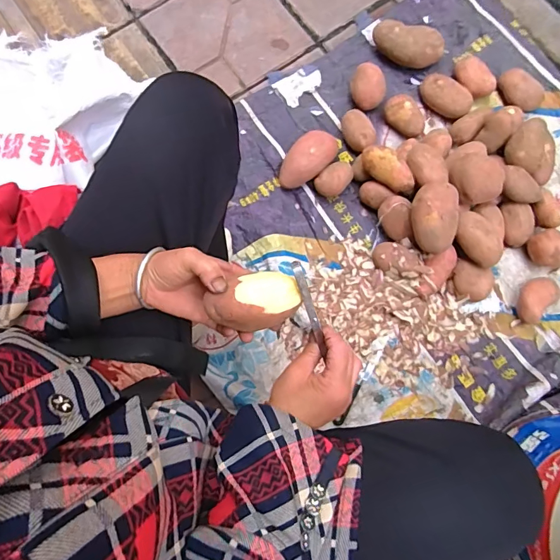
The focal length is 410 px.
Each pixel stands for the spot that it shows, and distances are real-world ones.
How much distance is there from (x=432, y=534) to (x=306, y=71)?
87.5cm

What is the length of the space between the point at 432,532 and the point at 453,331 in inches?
18.23

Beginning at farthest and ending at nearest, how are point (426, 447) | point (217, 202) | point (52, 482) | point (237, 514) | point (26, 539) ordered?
point (217, 202) > point (426, 447) > point (237, 514) > point (52, 482) > point (26, 539)

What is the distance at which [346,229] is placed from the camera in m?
0.852

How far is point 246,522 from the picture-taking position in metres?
0.342

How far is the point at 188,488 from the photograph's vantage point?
1.157ft

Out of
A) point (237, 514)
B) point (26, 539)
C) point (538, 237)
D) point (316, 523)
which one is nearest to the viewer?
point (26, 539)

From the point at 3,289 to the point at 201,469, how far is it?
9.79 inches

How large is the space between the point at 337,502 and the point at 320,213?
57.6 cm

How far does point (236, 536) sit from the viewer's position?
337mm

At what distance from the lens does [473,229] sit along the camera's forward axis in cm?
74.4

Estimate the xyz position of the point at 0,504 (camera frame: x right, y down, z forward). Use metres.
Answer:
(-0.129, 0.104, 0.191)

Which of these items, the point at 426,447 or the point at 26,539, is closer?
the point at 26,539

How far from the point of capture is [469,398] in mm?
775

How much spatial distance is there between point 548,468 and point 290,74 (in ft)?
2.823

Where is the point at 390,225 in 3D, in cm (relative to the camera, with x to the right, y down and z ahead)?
(21.4, -10.5, 80.2)

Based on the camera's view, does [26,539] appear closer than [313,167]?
Yes

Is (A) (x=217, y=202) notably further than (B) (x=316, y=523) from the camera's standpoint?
Yes

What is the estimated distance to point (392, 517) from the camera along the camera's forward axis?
1.326 feet

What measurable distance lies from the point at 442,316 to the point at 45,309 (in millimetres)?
676

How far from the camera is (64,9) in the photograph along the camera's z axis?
0.955 meters

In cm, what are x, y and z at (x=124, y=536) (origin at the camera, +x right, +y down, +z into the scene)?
(-8.1, 13.4, 21.6)

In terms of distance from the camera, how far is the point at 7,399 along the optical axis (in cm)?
22.2
